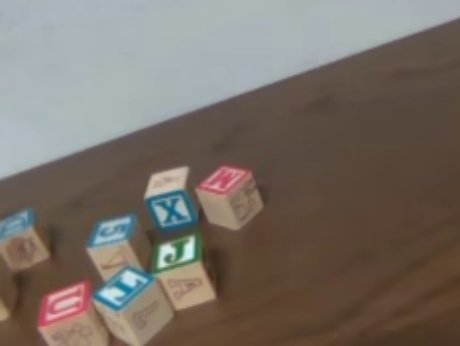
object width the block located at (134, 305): 4.1 centimetres
